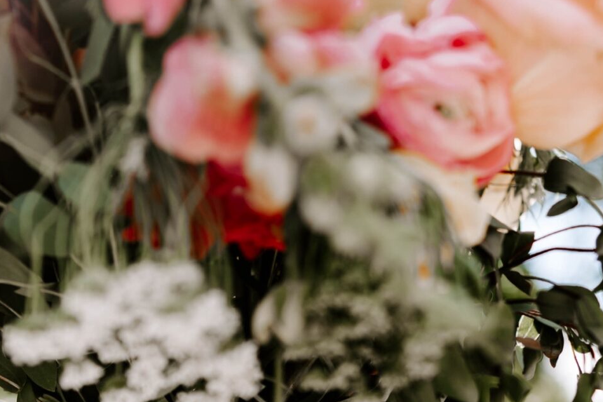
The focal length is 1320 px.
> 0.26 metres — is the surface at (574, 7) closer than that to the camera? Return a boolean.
false
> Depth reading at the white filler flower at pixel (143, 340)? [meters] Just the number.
0.384
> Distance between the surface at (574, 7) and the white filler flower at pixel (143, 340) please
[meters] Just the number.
0.166
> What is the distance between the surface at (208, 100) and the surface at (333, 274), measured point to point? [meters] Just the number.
0.060
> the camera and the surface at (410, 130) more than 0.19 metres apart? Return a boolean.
true
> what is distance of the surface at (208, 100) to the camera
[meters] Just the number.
0.350
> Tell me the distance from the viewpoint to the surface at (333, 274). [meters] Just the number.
0.372
